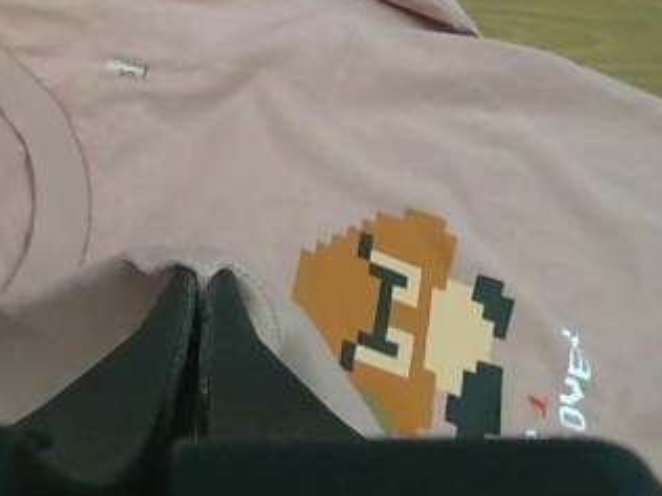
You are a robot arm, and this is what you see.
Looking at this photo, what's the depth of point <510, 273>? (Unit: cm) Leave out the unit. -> 43.0
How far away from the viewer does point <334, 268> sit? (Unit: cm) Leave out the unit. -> 38.4
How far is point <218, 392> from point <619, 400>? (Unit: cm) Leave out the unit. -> 38.1
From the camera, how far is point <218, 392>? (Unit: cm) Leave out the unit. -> 9.0
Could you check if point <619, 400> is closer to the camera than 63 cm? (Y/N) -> Y.
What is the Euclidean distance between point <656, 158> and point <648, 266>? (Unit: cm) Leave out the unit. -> 7.6
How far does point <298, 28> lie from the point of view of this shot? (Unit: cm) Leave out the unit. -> 41.3
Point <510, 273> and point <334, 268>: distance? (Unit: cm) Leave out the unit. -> 10.0
